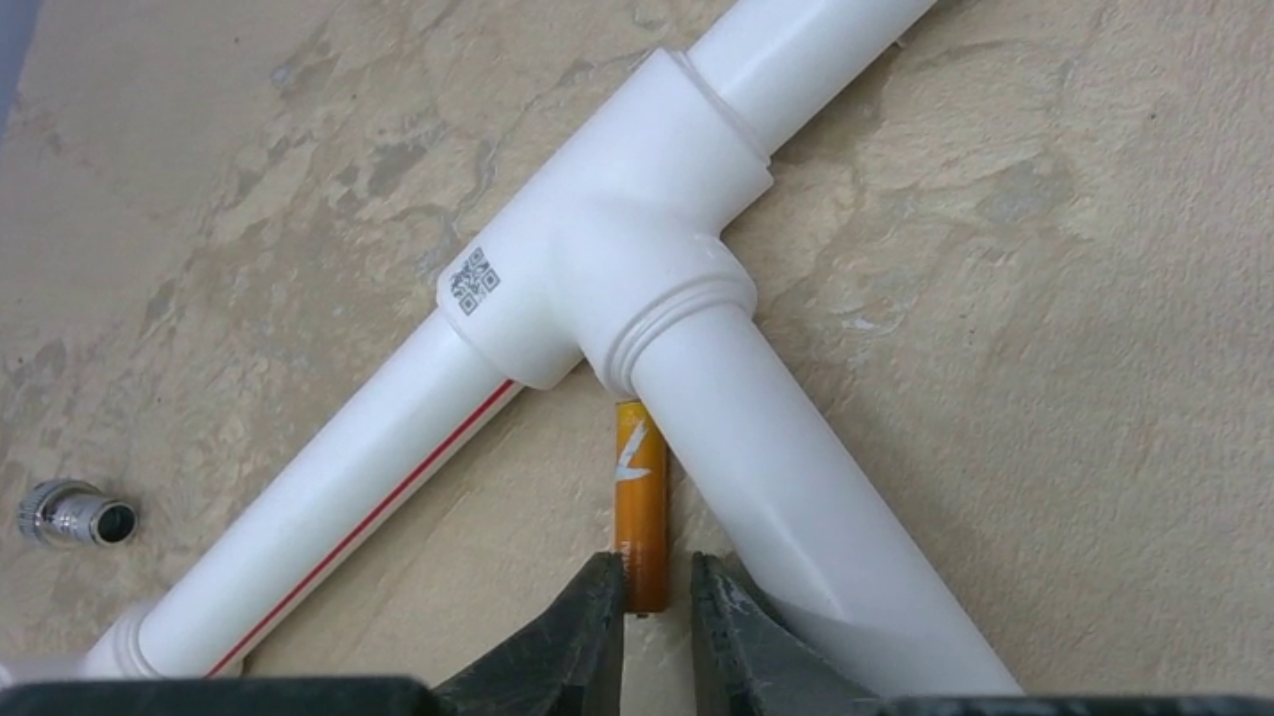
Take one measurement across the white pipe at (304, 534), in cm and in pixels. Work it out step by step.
True size ≈ 2.3 cm
Opposite edges: (263, 493), (334, 565)
Size in pixels = √((334 − 263)² + (565 − 493)²) = 101 px
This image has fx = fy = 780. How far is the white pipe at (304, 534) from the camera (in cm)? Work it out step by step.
Depth = focal length × true size ÷ size in pixels = 780 × 2.3 ÷ 101 = 17.8 cm
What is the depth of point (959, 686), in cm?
11.3
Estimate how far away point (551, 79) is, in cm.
19.9
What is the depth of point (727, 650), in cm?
9.4
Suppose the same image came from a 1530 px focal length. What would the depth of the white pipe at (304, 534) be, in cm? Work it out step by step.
Depth = focal length × true size ÷ size in pixels = 1530 × 2.3 ÷ 101 = 34.8 cm
